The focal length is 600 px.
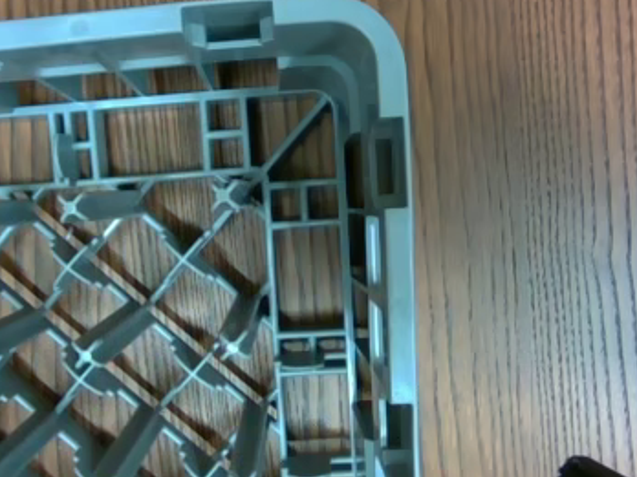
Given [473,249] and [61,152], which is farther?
[473,249]

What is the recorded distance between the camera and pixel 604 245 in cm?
30.7

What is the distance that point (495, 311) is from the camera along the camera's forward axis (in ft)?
1.005

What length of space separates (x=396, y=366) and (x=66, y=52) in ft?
0.514

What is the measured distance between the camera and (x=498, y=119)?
0.985ft

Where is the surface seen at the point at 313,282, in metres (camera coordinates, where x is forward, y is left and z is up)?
(0.297, 0.003, -0.022)

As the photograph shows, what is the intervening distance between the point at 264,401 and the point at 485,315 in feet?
0.395

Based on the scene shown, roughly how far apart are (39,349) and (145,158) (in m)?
0.114

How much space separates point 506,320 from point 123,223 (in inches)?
7.83

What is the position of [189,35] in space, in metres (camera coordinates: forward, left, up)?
(0.201, 0.044, 0.068)

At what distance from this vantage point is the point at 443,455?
0.309m

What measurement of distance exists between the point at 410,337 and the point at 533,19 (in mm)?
183

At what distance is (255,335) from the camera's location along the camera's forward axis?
297 mm

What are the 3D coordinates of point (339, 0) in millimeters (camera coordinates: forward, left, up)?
(200, -6, 78)

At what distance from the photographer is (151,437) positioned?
29.5 centimetres

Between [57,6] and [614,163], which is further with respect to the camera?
[614,163]

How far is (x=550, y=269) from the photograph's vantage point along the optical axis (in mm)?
306

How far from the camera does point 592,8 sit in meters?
0.299

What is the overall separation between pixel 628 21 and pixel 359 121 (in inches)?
5.93

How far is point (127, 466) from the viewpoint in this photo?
0.932 ft
